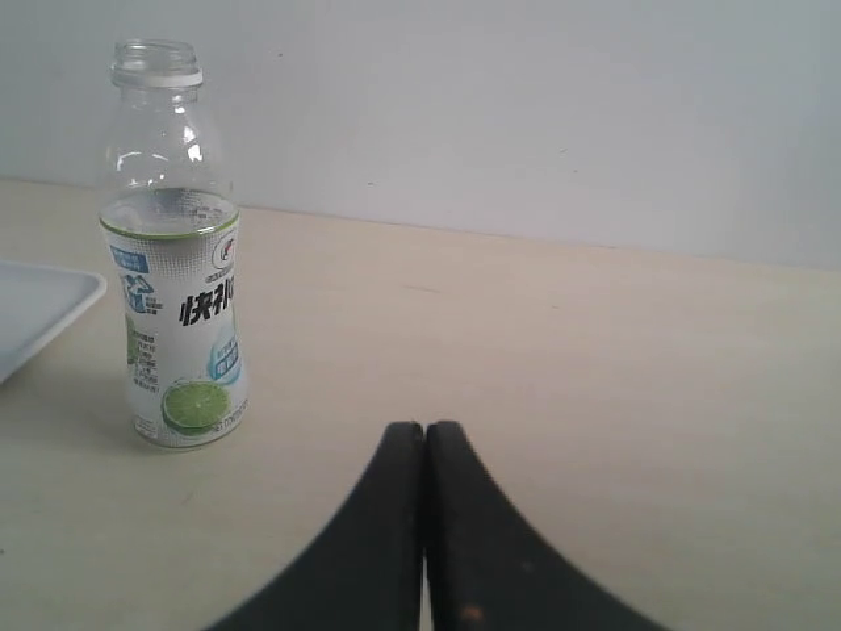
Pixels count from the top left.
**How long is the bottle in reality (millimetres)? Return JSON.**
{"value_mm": 225}

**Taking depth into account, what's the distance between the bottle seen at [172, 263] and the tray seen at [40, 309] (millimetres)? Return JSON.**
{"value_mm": 244}

